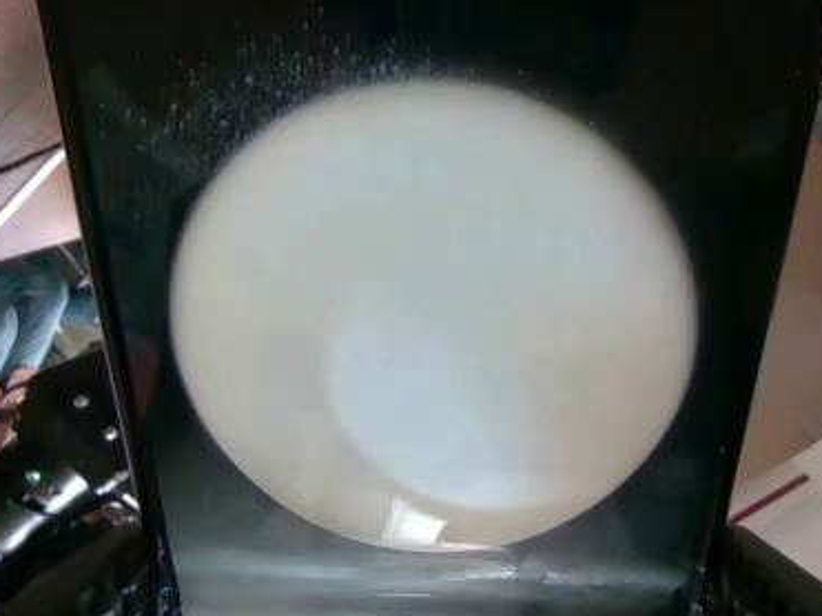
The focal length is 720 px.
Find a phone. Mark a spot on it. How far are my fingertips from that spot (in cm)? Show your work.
Where the fingertips would meet: pixel (428, 563), depth: about 9.5 cm
Phone: pixel (430, 353), depth: about 7.7 cm
Forward = object depth - fingertip depth = 7.7 - 9.5 = -1.8 cm
Right of the fingertips: about 0.0 cm
Down from the fingertips: about -2.9 cm
Total distance = sqrt(forward^2 + right^2 + down^2) = sqrt((-1.8)^2 + 0.0^2 + (-2.9)^2) = 3.4 cm
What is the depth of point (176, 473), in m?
0.085
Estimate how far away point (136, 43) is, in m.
0.067
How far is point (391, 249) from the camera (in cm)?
7.3
